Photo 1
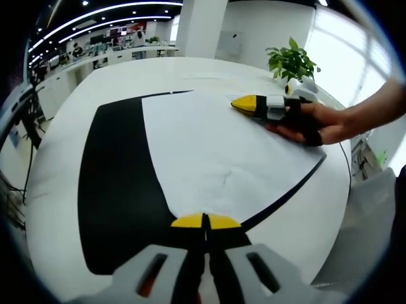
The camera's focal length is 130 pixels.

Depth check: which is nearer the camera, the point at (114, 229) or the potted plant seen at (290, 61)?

the point at (114, 229)

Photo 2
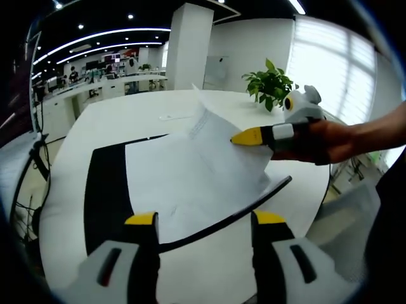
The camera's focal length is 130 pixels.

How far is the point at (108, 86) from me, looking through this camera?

155.6 cm

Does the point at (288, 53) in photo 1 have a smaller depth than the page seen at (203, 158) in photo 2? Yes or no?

no

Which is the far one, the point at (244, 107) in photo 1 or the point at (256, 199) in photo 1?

the point at (244, 107) in photo 1

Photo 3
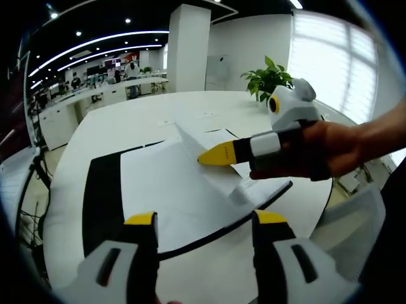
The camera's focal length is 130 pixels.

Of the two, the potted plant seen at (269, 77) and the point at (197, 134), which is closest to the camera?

the point at (197, 134)

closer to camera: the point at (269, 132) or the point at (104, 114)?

the point at (269, 132)

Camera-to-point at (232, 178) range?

17.3 cm

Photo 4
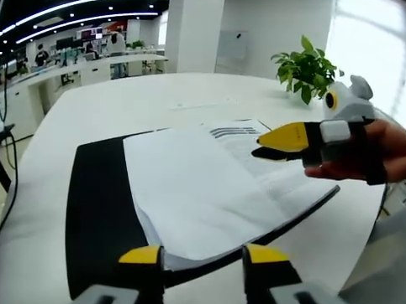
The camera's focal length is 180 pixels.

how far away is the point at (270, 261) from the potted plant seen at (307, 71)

95.2 cm

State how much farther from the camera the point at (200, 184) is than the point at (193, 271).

10.8 cm

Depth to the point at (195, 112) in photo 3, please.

64.7 cm

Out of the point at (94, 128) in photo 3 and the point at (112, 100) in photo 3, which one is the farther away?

the point at (112, 100) in photo 3

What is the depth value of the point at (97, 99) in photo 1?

25.1 cm

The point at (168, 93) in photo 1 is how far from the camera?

29.9 cm

